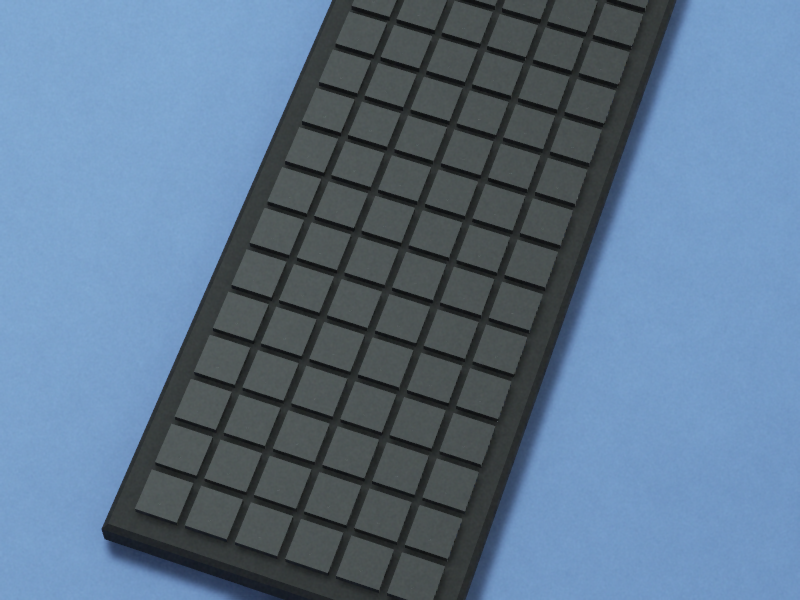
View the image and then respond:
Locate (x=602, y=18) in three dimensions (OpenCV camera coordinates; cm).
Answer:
(8.1, -11.2, 89.6)

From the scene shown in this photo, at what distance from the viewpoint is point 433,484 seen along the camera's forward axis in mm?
805

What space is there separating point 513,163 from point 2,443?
0.220 meters

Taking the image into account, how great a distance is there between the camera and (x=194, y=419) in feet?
2.676

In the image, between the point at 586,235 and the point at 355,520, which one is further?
the point at 586,235

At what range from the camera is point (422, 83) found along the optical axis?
0.882 meters

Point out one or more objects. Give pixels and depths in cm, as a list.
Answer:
- keyboard (390, 298): 83.9 cm

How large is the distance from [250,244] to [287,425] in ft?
0.252

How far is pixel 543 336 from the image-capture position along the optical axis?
83.6cm

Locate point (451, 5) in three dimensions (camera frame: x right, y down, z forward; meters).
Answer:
(0.021, -0.118, 0.902)

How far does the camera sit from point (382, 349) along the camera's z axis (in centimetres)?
82.9

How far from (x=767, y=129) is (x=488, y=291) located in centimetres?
14.0

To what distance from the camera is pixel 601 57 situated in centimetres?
88.8

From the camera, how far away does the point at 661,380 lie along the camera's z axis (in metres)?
0.843

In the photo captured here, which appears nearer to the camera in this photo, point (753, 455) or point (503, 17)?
point (753, 455)

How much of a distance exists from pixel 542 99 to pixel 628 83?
36 millimetres

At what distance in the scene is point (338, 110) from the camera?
2.873ft
